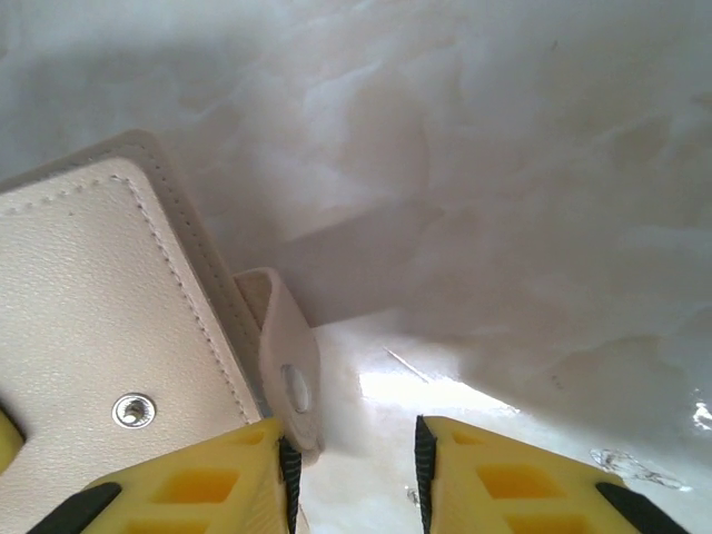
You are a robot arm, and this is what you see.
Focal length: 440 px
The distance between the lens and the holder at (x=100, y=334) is 3.5 inches.
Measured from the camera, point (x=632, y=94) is 3.0 inches away.
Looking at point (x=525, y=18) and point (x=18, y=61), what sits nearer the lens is point (x=525, y=18).
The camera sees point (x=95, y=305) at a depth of 3.4 inches.
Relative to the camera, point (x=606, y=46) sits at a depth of 3.0 inches.
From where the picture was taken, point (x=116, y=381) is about 3.6 inches away.
